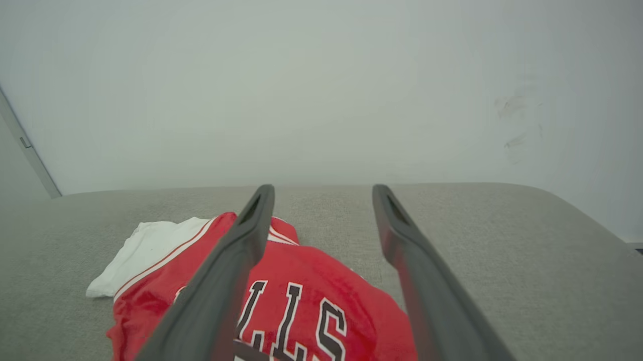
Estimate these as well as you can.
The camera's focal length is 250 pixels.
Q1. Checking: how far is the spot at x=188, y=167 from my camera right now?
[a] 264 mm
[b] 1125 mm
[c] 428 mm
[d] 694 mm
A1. [d]

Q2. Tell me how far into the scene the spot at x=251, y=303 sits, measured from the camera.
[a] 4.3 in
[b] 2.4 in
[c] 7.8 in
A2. [c]

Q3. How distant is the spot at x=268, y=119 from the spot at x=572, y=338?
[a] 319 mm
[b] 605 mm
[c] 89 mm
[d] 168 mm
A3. [b]

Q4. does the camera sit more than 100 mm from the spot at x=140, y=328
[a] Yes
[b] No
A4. [a]

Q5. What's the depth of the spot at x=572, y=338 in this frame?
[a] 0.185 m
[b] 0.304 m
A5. [a]

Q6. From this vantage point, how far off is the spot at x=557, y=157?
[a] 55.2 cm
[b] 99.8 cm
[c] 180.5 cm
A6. [a]

